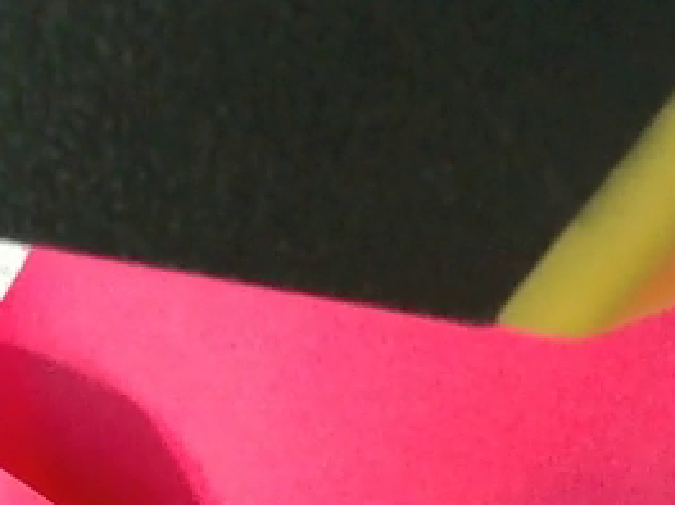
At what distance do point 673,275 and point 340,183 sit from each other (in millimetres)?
21

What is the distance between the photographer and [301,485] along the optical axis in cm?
10.2

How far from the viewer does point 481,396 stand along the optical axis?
0.093 m

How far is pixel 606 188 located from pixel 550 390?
0.047 metres

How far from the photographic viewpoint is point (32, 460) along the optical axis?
120mm

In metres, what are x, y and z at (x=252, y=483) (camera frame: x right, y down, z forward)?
(-0.009, 0.025, 0.105)

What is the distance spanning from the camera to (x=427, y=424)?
0.096 metres

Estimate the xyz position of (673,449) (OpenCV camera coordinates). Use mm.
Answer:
(28, 16, 83)

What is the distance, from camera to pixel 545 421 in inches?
3.53

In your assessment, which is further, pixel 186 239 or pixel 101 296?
pixel 101 296

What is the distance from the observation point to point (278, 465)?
0.104 m

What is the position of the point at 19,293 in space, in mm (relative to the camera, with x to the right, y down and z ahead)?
(-41, 5, 126)

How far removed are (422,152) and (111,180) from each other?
0.043 feet

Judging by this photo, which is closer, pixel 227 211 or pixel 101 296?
pixel 227 211

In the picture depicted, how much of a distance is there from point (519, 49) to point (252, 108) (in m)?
0.011

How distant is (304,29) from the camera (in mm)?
40

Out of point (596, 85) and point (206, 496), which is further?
point (206, 496)

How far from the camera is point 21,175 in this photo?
0.129ft

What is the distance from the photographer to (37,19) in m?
0.037
